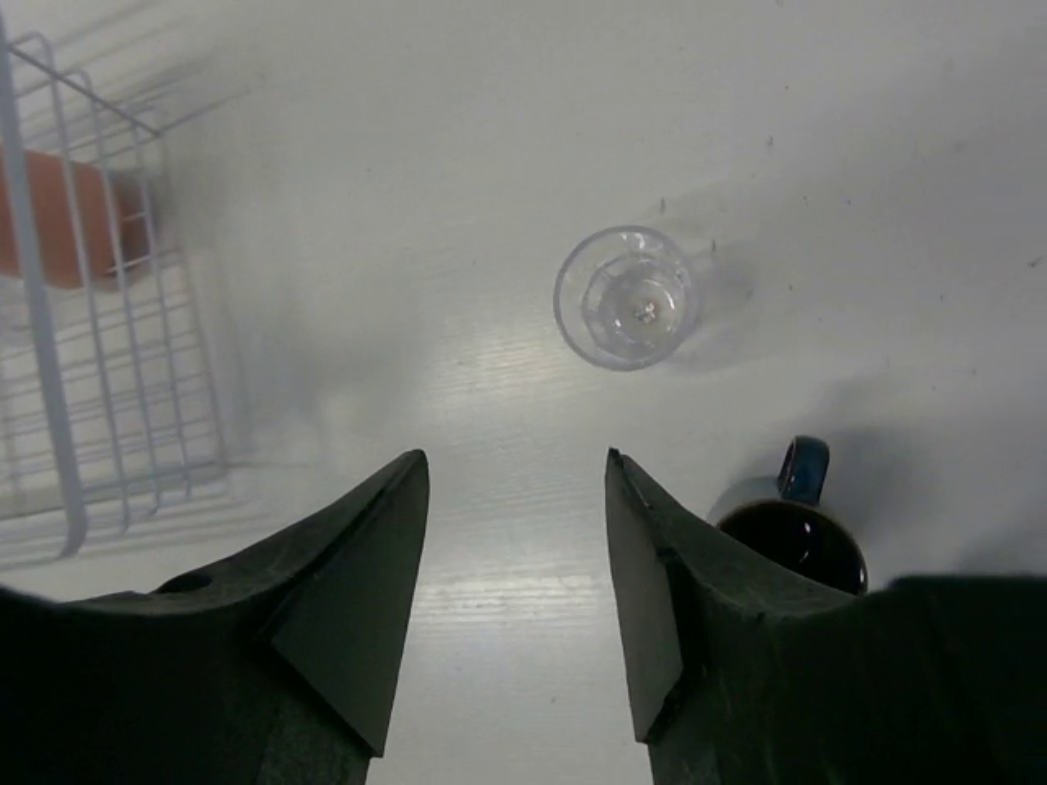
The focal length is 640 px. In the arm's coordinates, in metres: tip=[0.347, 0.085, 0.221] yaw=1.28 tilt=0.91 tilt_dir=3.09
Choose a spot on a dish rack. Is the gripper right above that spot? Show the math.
Dish rack: at (110, 434)
Going straight down, the gripper lands at: (647, 423)
Error right in the picture: about -0.384 m
Error up in the picture: about -0.013 m
Picture right, in the arm's axes = (cos(yaw), sin(yaw)) = (cos(1.28), sin(1.28)) = (0.287, 0.958)
Picture up, in the arm's axes = (-sin(yaw), cos(yaw)) = (-0.958, 0.287)
Move = error right * picture right + error up * picture up = -0.384 * (0.287, 0.958) + (-0.013) * (-0.958, 0.287) = (-0.098, -0.372) m
New position = tip + move = (0.347, 0.085) + (-0.098, -0.372) = (0.249, -0.287) m
Distance to move = sqrt((-0.098)^2 + (-0.372)^2) = 0.385 m
Lined up (within 0.02 m)? 0.385 >= 0.02, so no
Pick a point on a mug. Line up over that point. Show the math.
Mug: at (776, 515)
Going straight down, the gripper lands at: (647, 423)
Error right in the picture: about 0.063 m
Error up in the picture: about -0.034 m
Picture right, in the arm's axes = (cos(yaw), sin(yaw)) = (cos(1.28), sin(1.28)) = (0.287, 0.958)
Picture up, in the arm's axes = (-sin(yaw), cos(yaw)) = (-0.958, 0.287)
Move = error right * picture right + error up * picture up = 0.063 * (0.287, 0.958) + (-0.034) * (-0.958, 0.287) = (0.051, 0.051) m
New position = tip + move = (0.347, 0.085) + (0.051, 0.051) = (0.398, 0.136) m
Distance to move = sqrt(0.051^2 + 0.051^2) = 0.072 m
Already lined up (within 0.02 m)? 0.072 >= 0.02, so no
